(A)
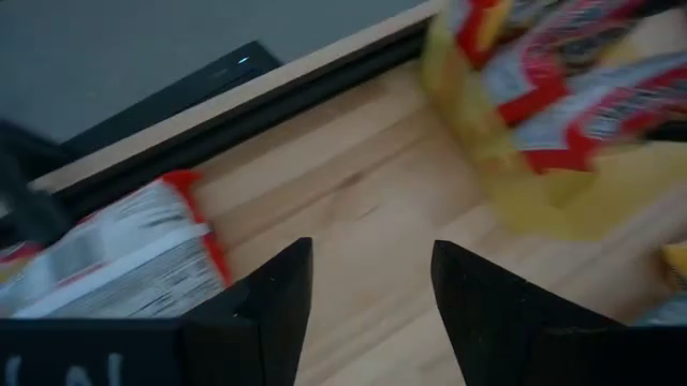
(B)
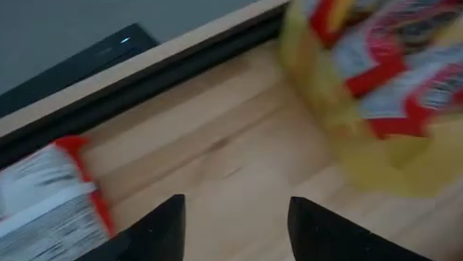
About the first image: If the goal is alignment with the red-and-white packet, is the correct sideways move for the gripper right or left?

Right

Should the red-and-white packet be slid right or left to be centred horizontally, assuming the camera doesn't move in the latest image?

Left

